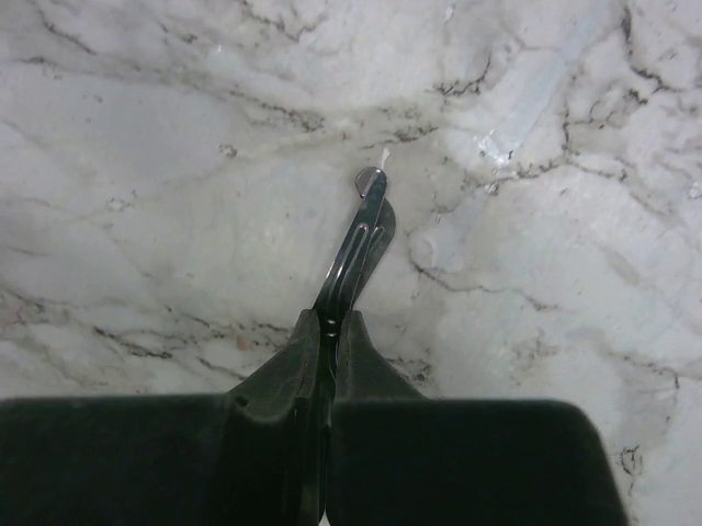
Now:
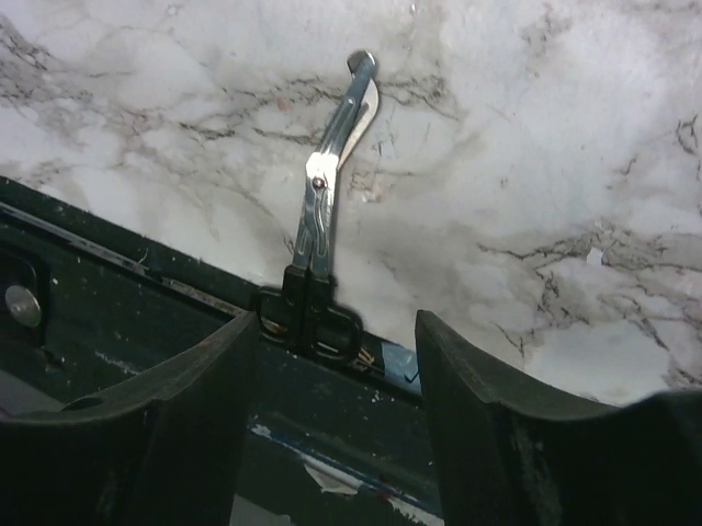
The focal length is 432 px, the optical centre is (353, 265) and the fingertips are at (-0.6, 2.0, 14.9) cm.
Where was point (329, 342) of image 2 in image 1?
out of view
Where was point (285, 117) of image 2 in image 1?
[243, 357]
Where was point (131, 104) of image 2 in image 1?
[23, 288]
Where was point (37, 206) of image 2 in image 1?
out of view
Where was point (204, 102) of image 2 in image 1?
[136, 314]
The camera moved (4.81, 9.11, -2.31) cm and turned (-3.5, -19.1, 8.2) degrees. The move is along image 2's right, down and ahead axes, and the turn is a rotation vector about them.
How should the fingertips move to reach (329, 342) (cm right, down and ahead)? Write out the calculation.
In image 1: out of view, so can't triangulate
Depth ≈ 22.2 cm
Right of the camera = (x - centre x) · depth / focal length = (329 - 353) · 22.2 / 432 = -1.2 cm
Down from the camera = (y - centre y) · depth / focal length = (342 - 265) · 22.2 / 432 = 4.0 cm
Offset = (right, down, depth) - fingertips = (-1.2, 4.0, 22.2) - (-0.6, 2.0, 14.9) = (-0.6, 2.0, 7.3) cm
Would the fingertips close on that exact spot? no
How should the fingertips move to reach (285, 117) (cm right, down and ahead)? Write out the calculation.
In image 1: (243, 357)
Lens distortion: small
Without the rotation = (243, 357) rotated by (3.5, 19.1, -8.2) degrees = (401, 332)
Parallax in y = 332 - 117 = 215 px
Pixels from centre = 332 - 265 = 67 px
Depth = (focal length · move down - pixels from centre · move ahead) / parallax = (432 · 9.11 - 67 · (-2.31)) / 215 = (3935.52 - (-154.77)) / 215 = 4090.29 / 215 = 19.0 cm
Right of the camera = (x - centre x) · depth / focal length = (285 - 353) · 19.0 / 432 = -3.0 cm
Down from the camera = (y - centre y) · depth / focal length = (117 - 265) · 19.0 / 432 = -6.5 cm
Offset = (right, down, depth) - fingertips = (-3.0, -6.5, 19.0) - (-0.6, 2.0, 14.9) = (-2.4, -8.5, 4.1) cm
Would the fingertips close on that exact spot? no
